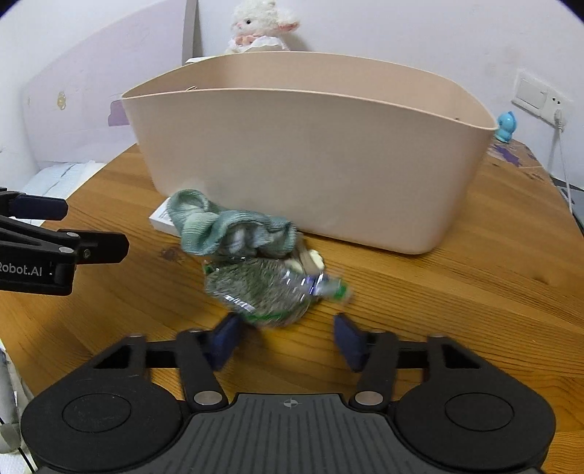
What's the depth of the point at (x=135, y=213) in this frame?
1) 25.1 cm
2) 13.0 cm

1) 25.1 cm

What's the depth of the point at (x=92, y=283) in this frame?
1) 19.2 cm
2) 12.7 cm

1) 19.2 cm

What's the depth of the point at (x=58, y=256) in this frame?
1) 9.0 cm
2) 4.9 cm

1) 9.0 cm

What's the depth of the point at (x=83, y=309) in this frame?
1) 7.9 cm
2) 17.4 cm

2) 17.4 cm

